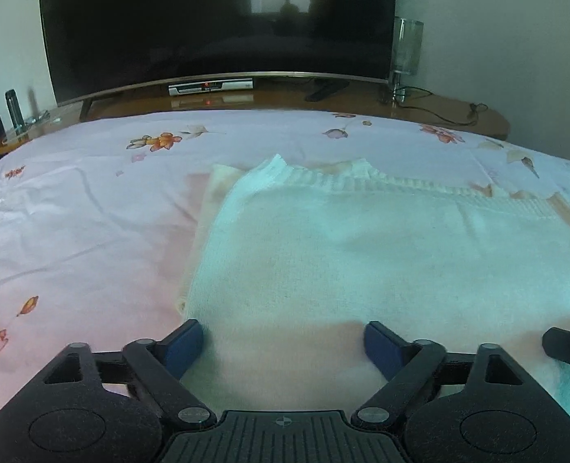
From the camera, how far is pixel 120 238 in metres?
0.206

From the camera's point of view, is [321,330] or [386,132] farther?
[386,132]

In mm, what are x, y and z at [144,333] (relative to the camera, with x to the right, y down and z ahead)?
(-76, 54, 145)

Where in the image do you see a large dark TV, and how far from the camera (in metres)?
(219, 32), 0.731 metres

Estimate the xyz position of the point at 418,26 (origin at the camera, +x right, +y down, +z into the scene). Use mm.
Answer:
(425, -667, 745)

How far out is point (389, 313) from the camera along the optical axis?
0.502 feet

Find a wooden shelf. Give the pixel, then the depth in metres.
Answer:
(427, 106), 0.818 metres

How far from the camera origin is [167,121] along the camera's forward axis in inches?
16.03

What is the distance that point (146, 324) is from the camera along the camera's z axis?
15.0 cm

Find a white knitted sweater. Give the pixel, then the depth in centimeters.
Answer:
[366,249], 19.3 centimeters

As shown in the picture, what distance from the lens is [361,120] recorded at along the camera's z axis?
41.1 centimetres

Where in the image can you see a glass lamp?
[407, 48]

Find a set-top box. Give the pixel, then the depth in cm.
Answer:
(210,87), 85.0 cm

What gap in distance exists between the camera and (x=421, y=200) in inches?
9.42

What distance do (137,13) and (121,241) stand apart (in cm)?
90.5

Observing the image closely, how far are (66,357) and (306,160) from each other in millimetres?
274

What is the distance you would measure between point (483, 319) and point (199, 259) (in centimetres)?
18.0

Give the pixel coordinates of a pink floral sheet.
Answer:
(59, 237)

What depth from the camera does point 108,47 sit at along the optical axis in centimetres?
74.9

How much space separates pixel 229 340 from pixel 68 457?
107 millimetres

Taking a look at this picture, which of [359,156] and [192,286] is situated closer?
[192,286]

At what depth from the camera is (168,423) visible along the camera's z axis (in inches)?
2.26

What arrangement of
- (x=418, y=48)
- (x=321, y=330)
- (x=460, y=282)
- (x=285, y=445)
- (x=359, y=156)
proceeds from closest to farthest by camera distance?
1. (x=285, y=445)
2. (x=321, y=330)
3. (x=460, y=282)
4. (x=359, y=156)
5. (x=418, y=48)
